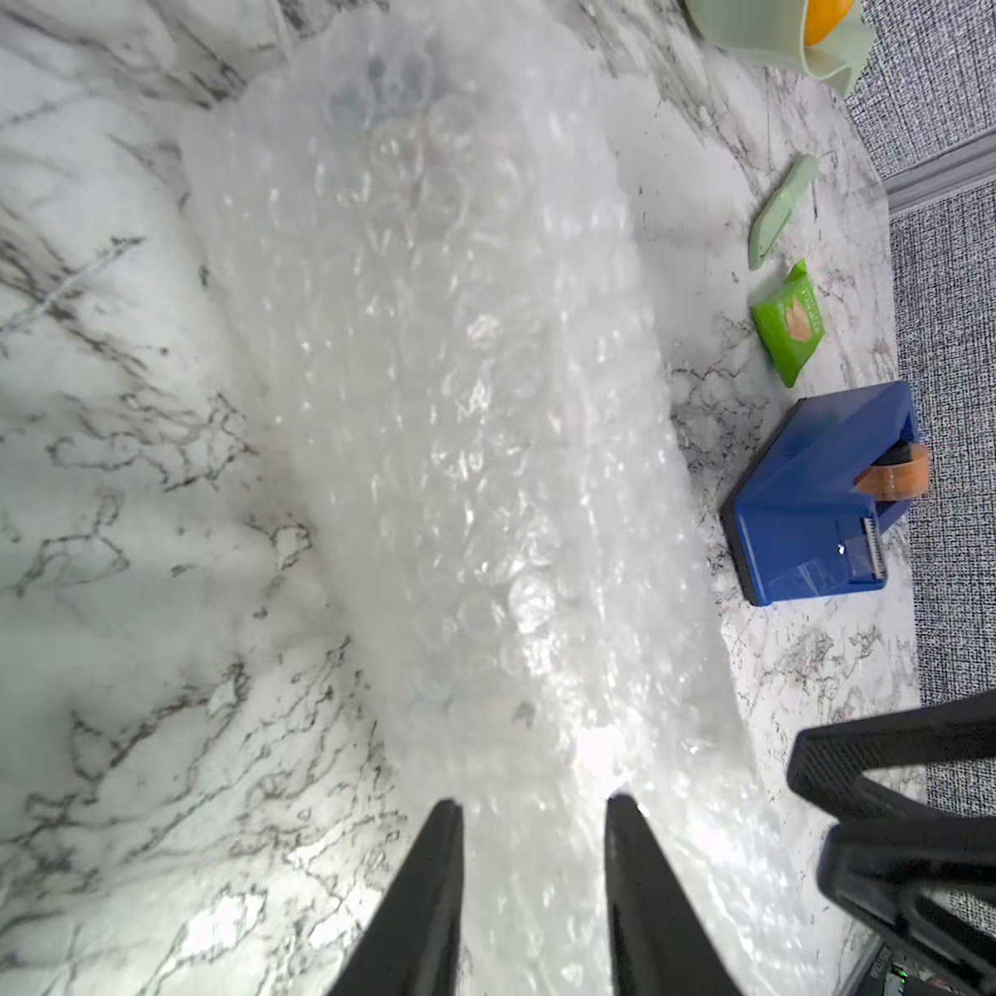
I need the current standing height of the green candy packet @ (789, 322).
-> 1.8 centimeters
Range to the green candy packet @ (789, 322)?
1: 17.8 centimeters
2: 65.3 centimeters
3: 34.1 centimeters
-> 3
